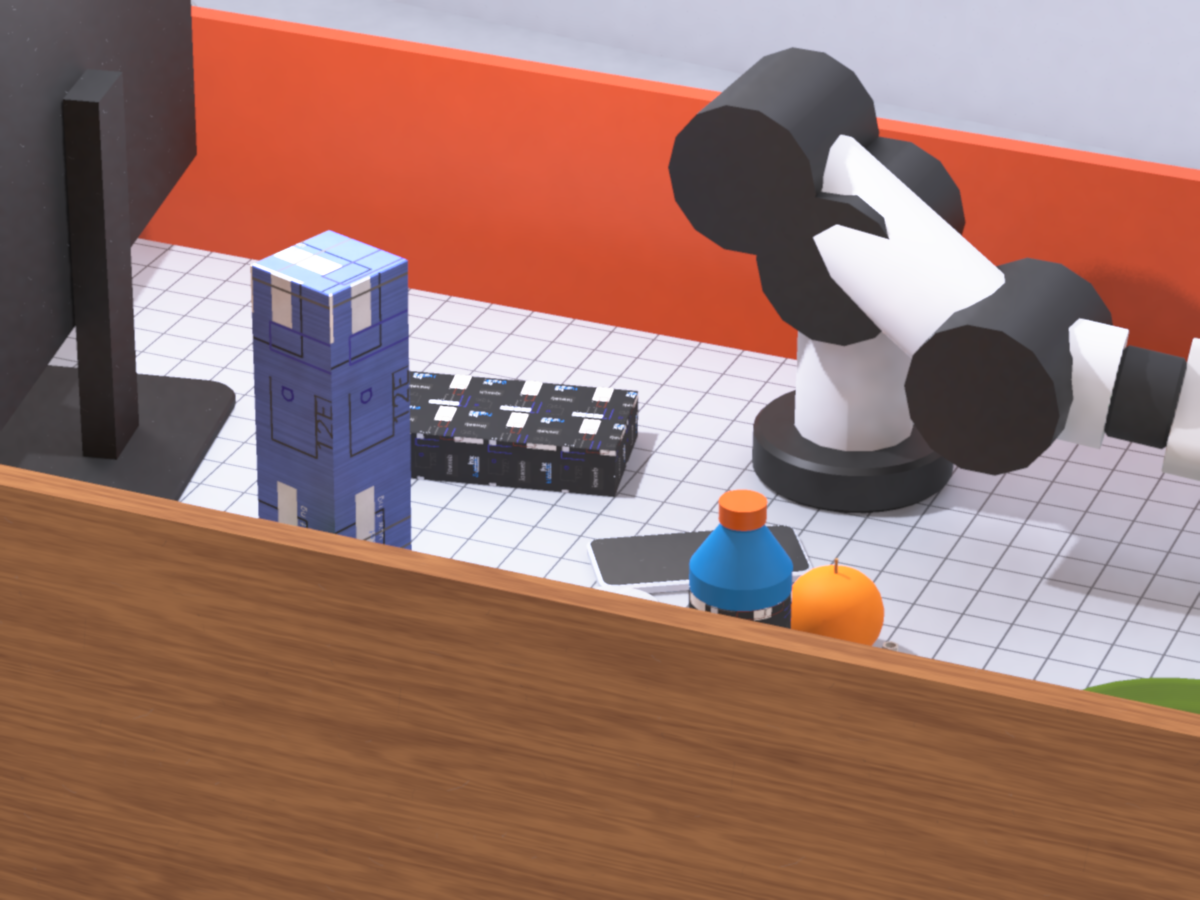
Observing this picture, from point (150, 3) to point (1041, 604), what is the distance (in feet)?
2.556

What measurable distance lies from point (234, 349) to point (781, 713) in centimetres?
111.9

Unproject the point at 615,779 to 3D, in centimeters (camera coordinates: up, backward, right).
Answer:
(-16.6, -206.9, 0.8)

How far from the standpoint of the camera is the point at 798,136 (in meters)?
2.734

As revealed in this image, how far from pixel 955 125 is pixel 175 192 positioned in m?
2.525

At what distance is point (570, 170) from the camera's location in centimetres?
315.0

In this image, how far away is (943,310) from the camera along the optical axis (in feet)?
8.899

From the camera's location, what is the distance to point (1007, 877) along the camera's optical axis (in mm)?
2002

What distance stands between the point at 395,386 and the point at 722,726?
28.06 inches

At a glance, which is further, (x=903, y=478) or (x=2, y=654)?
(x=903, y=478)

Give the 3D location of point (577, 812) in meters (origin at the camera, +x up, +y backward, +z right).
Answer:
(-0.185, -2.087, -0.011)

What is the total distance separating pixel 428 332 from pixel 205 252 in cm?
22.9

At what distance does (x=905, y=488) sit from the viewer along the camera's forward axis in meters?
2.825

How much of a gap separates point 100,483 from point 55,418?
0.354ft

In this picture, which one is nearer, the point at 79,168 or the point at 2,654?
the point at 2,654

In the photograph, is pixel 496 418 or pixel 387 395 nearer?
pixel 387 395

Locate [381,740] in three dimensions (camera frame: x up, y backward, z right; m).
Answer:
(-0.150, -2.116, -0.113)

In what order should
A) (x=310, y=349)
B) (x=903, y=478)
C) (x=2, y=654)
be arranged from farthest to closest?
(x=903, y=478)
(x=310, y=349)
(x=2, y=654)

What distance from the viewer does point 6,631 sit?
7.161 ft

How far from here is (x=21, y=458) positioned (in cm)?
287.0

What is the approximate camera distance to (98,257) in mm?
2799

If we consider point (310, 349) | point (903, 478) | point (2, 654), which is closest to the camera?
point (2, 654)

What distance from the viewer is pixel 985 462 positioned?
8.877ft
